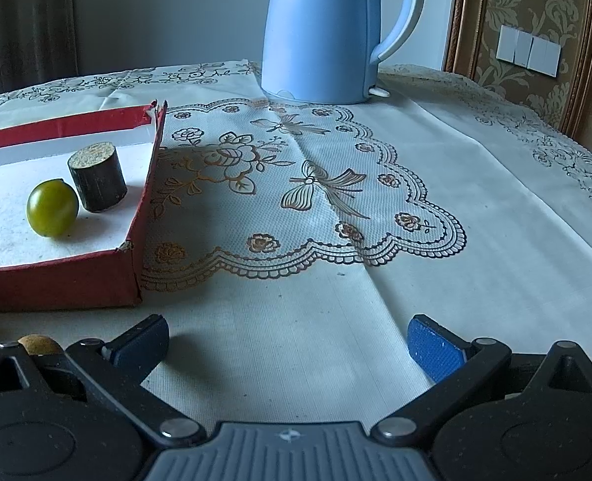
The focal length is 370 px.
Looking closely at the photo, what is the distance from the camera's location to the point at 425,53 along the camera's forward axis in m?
0.81

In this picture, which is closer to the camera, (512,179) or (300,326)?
(300,326)

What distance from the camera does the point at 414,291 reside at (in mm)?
187

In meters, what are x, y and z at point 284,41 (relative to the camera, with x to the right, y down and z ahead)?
(-0.013, -0.235, 0.397)

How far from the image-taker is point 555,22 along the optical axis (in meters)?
0.62

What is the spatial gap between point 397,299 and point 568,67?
924 millimetres

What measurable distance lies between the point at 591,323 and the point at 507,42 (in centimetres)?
80.8

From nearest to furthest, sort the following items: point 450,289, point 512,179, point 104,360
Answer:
point 104,360 < point 450,289 < point 512,179

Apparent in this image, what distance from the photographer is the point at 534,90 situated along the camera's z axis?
2.427ft

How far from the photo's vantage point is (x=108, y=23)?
97.3 centimetres

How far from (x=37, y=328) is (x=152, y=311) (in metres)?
0.06

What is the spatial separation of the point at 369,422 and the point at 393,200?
166 mm

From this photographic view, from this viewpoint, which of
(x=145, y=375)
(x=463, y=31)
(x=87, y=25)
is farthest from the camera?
(x=87, y=25)

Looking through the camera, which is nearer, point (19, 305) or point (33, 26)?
point (19, 305)

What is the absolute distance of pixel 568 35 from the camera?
0.62 metres

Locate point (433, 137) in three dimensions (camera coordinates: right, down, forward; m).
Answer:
(0.146, -0.109, 0.365)

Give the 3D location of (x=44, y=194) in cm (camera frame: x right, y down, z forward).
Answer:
(-14.6, -2.6, 18.0)

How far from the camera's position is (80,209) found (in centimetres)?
21.7

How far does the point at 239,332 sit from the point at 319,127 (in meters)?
0.26

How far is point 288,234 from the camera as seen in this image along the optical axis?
0.22m

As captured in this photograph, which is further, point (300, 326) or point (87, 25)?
point (87, 25)

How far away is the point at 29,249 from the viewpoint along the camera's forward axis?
18.4 centimetres

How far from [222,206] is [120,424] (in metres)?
0.19
